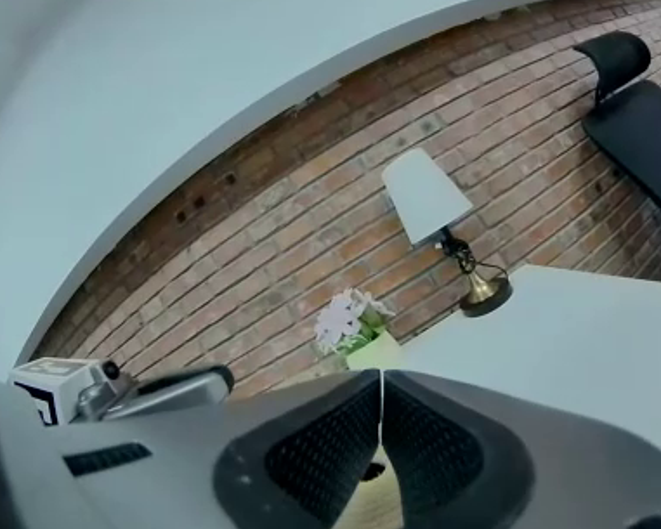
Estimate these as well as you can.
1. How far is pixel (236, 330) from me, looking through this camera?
74.3cm
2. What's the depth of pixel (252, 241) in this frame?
71.7cm
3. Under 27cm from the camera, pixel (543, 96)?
no
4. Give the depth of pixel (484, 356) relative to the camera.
37.8cm
